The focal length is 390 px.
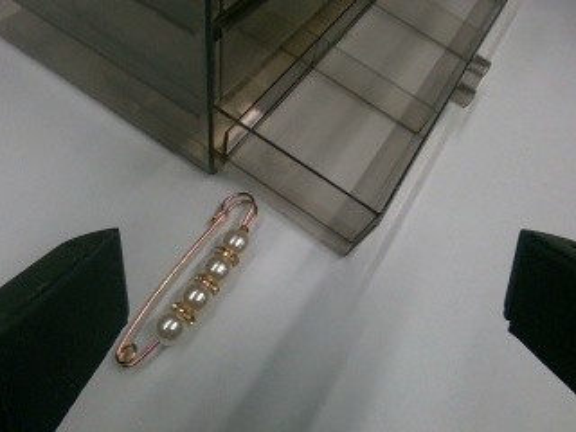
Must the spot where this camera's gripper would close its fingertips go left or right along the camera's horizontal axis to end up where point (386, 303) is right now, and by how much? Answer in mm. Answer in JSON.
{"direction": "right", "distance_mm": 31}

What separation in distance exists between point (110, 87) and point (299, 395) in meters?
0.138

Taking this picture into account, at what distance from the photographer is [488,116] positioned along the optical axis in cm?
21.2

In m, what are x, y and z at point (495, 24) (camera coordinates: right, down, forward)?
(0.133, -0.123, 0.251)

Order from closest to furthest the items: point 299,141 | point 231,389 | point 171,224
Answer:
point 231,389, point 171,224, point 299,141

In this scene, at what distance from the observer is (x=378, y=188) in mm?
178

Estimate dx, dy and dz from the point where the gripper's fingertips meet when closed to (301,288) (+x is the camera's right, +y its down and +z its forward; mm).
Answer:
(-2, 21, 38)

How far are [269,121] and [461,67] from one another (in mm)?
119

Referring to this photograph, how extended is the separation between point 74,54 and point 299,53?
3.94 inches

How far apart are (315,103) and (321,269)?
8.4 cm

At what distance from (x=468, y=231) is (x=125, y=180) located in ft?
0.495

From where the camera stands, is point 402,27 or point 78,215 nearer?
point 78,215

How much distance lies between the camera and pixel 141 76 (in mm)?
136

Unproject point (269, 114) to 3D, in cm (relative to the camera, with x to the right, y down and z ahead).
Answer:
(-0.9, -4.8, 18.4)

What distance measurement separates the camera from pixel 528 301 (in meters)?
0.083

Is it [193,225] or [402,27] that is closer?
[193,225]

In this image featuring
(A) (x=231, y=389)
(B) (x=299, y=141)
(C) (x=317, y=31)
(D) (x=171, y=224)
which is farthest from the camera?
(C) (x=317, y=31)

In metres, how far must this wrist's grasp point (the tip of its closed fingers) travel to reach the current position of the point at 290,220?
0.050

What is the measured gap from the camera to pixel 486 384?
5.83 inches

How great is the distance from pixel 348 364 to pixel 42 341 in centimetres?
10.8

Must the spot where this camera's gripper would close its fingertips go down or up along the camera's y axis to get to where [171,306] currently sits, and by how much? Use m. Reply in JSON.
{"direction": "down", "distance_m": 0.023}

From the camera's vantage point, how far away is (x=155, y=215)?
0.154 meters

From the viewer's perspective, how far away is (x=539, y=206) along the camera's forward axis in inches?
7.50

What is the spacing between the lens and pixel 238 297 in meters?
0.145

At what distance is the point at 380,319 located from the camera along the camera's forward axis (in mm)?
152

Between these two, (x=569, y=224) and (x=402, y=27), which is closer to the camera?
(x=569, y=224)

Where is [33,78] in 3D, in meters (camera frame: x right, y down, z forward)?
(-0.115, -0.062, 0.173)
